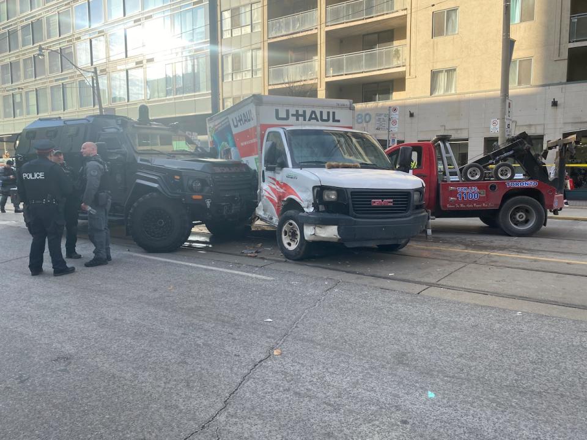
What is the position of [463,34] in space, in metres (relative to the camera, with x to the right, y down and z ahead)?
(8.22, -8.96, 23.23)

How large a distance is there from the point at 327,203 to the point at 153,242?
10.7 ft

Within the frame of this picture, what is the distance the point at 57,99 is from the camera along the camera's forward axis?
44.7 metres

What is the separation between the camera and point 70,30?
4347 centimetres

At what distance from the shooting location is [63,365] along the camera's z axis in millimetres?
3836

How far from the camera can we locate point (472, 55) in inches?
909

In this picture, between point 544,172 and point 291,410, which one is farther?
point 544,172

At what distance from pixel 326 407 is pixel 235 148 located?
788 centimetres

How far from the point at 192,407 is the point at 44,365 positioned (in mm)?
1484

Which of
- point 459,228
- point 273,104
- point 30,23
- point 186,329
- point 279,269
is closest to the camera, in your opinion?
point 186,329

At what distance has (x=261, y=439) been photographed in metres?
2.82

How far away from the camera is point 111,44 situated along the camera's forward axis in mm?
39469

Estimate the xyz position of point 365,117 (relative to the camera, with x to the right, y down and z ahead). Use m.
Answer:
(3.68, -5.25, 24.69)

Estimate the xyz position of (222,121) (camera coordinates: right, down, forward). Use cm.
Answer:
(-163, -227, 1112)

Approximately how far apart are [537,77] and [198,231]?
1809cm

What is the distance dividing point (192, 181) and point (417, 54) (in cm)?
2002

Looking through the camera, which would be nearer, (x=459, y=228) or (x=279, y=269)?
(x=279, y=269)

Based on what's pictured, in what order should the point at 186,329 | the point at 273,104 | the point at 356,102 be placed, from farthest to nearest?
the point at 356,102
the point at 273,104
the point at 186,329

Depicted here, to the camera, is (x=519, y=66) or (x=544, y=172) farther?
(x=519, y=66)

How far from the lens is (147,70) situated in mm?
36438

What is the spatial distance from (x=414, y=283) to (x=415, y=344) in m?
2.13

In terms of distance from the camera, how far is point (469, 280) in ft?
20.7

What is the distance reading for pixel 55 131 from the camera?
10414 millimetres
